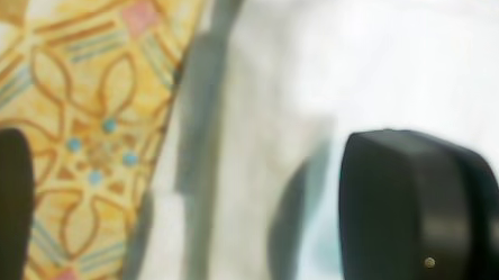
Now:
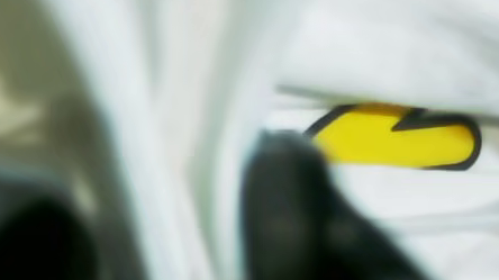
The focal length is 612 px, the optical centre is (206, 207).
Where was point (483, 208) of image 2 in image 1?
out of view
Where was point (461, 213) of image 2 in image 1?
out of view
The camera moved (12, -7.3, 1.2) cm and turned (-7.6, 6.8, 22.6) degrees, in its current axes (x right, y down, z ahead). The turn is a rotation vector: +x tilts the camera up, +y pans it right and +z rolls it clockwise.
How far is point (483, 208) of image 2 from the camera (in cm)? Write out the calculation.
Match in image 1: out of view, so can't triangulate
Depth ≈ 18.2 cm
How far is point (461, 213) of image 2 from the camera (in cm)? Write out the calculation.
Match in image 1: out of view, so can't triangulate
Depth ≈ 18.0 cm
